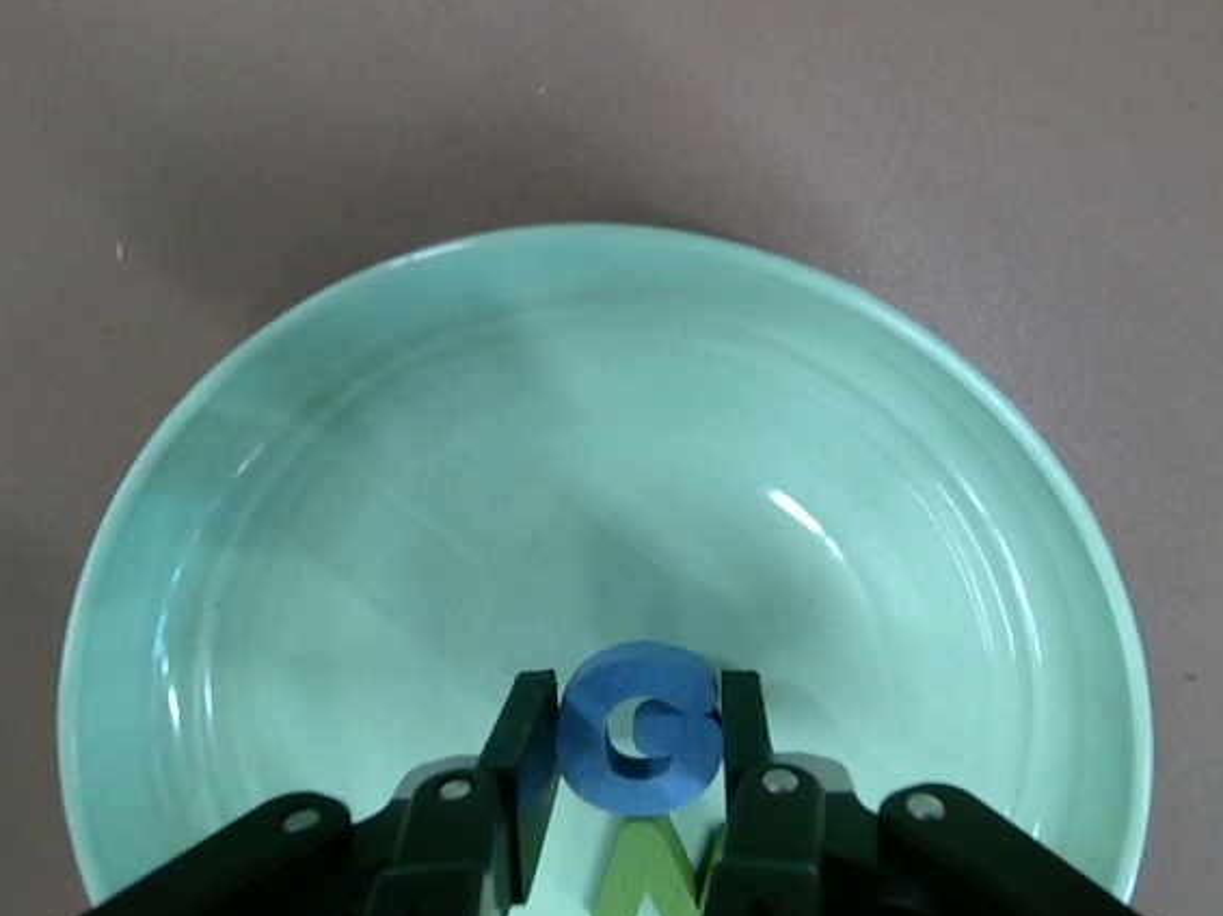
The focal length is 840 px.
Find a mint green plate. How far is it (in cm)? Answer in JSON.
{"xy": [511, 452], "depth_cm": 16.1}
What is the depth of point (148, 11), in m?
0.155
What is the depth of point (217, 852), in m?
0.102
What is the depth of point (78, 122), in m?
0.158
